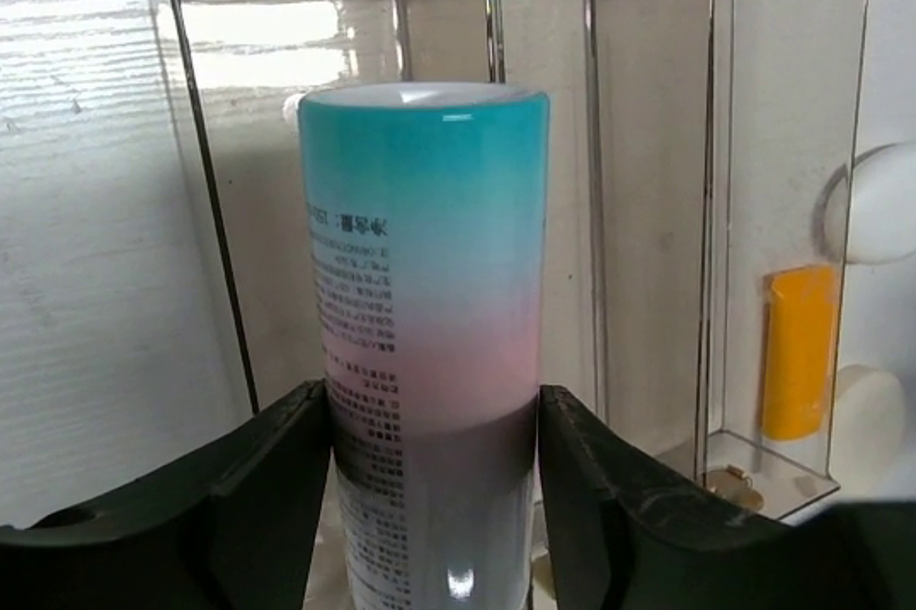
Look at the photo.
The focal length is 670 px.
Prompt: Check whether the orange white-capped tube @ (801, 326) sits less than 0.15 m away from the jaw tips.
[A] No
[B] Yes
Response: A

